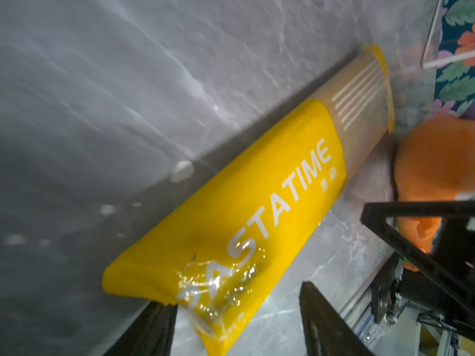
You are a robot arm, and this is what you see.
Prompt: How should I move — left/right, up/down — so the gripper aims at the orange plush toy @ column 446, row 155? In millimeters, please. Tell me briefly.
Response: 254 mm right and 5 mm up, then it's aligned.

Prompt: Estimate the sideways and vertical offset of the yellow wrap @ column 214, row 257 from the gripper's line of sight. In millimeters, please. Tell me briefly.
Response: Roughly 11 mm left and 19 mm up.

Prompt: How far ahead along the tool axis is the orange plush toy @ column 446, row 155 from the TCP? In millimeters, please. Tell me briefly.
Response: 166 mm more.

